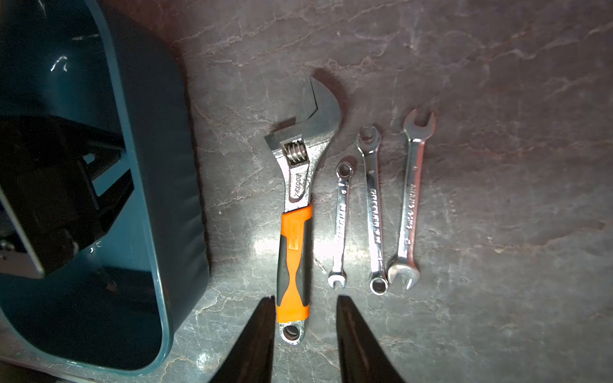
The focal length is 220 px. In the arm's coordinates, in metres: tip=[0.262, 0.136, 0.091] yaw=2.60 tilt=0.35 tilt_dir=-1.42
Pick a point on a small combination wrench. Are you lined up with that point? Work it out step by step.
Small combination wrench: pixel (337, 275)
Going straight down, the gripper lands at: (327, 235)
Offset right in the image ≈ 0.008 m
Offset up in the image ≈ -0.033 m
Image right, in the arm's axes = (cos(yaw), sin(yaw)) = (cos(2.60), sin(2.60)) = (-0.857, 0.516)
Image up, in the arm's axes = (-sin(yaw), cos(yaw)) = (-0.516, -0.857)
Move = offset right * image right + offset up * image up = 0.008 * (-0.857, 0.516) + (-0.033) * (-0.516, -0.857) = (0.010, 0.032) m
New position = tip + move = (0.262, 0.136) + (0.010, 0.032) = (0.272, 0.168) m
Length of the move = sqrt(0.010^2 + 0.032^2) = 0.034 m
Lined up (within 0.02 m)? 0.034 >= 0.02, so no
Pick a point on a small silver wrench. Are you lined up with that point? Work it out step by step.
Small silver wrench: pixel (403, 266)
Going straight down, the gripper lands at: (327, 235)
Offset right in the image ≈ 0.057 m
Offset up in the image ≈ -0.017 m
Image right, in the arm's axes = (cos(yaw), sin(yaw)) = (cos(2.60), sin(2.60)) = (-0.857, 0.516)
Image up, in the arm's axes = (-sin(yaw), cos(yaw)) = (-0.516, -0.857)
Move = offset right * image right + offset up * image up = 0.057 * (-0.857, 0.516) + (-0.017) * (-0.516, -0.857) = (-0.040, 0.044) m
New position = tip + move = (0.262, 0.136) + (-0.040, 0.044) = (0.222, 0.180) m
Length of the move = sqrt((-0.040)^2 + 0.044^2) = 0.059 m
Lined up (within 0.02 m)? 0.059 >= 0.02, so no
